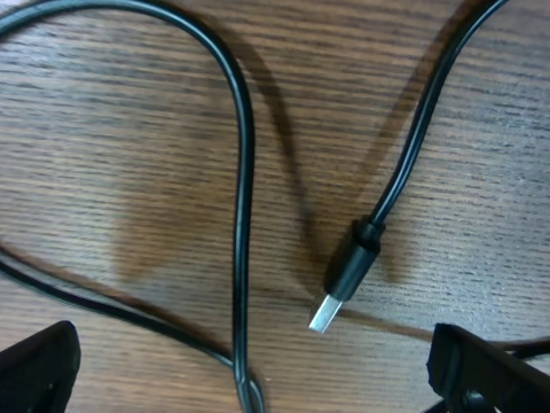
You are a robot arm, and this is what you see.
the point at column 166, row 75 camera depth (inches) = 3.2
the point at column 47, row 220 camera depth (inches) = 3.8
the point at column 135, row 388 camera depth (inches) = 5.0
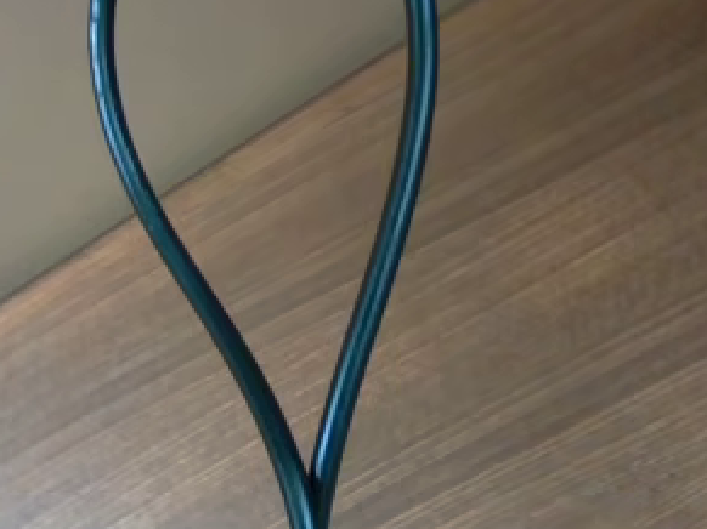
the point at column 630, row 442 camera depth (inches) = 14.4
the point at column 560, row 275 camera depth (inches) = 16.0
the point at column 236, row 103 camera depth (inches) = 18.9
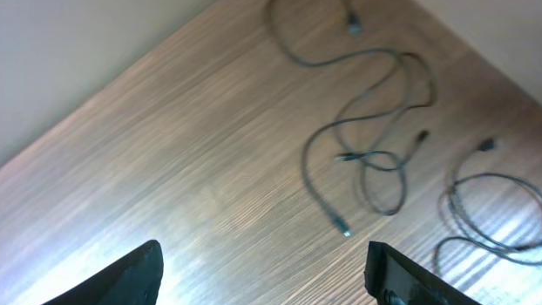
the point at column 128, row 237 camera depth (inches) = 18.6
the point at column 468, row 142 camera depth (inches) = 17.3
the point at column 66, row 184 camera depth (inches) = 20.0
